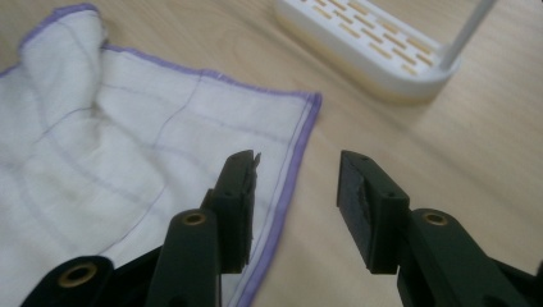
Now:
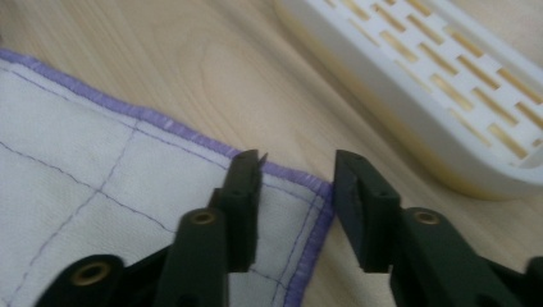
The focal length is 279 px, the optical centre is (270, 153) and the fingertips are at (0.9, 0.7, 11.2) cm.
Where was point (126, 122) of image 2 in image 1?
[193, 77]
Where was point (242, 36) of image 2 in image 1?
[257, 33]
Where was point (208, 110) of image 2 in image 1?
[241, 70]
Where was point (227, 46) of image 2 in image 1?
[248, 39]
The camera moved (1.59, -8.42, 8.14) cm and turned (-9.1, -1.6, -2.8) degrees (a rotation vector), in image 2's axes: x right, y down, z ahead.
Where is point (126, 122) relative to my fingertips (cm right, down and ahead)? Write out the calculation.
In image 1: (193, 77)
Lens distortion: small
With the camera's turn undone = (193, 77) rotated by (9.1, 1.6, 2.8) degrees = (202, 24)
Parallax in y = 24 - 122 = -98 px
Pixels from centre = 24 - 153 = -129 px
Depth = (focal length * move down - pixels from centre * move ahead) / parallax = (279 * (-8.42) - (-129) * 8.14) / (-98) = (-2349.18 - (-1050.06)) / (-98) = -1299.12 / (-98) = 13.3 cm
Right of the camera = (x - centre x) * depth / focal length = (126 - 270) * 13.3 / 279 = -6.9 cm
Down from the camera = (y - centre y) * depth / focal length = (122 - 153) * 13.3 / 279 = -1.5 cm
Offset = (right, down, depth) - fingertips = (-6.9, -1.5, 13.3) - (0.9, 0.7, 11.2) = (-7.8, -2.2, 2.1) cm
Is that point where the fingertips would close? no
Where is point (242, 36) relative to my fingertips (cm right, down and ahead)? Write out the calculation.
In image 1: (257, 33)
Lens distortion: small
With the camera's turn undone = (257, 33) rotated by (9.1, 1.6, 2.8) degrees = (272, -24)
Parallax in y = -24 - 36 = -60 px
Pixels from centre = -24 - 153 = -177 px
Depth = (focal length * move down - pixels from centre * move ahead) / parallax = (279 * (-8.42) - (-177) * 8.14) / (-60) = (-2349.18 - (-1440.78)) / (-60) = -908.4 / (-60) = 15.1 cm
Right of the camera = (x - centre x) * depth / focal length = (242 - 270) * 15.1 / 279 = -1.5 cm
Down from the camera = (y - centre y) * depth / focal length = (36 - 153) * 15.1 / 279 = -6.3 cm
Offset = (right, down, depth) - fingertips = (-1.5, -6.3, 15.1) - (0.9, 0.7, 11.2) = (-2.4, -7.0, 3.9) cm
Is that point where the fingertips would close? no
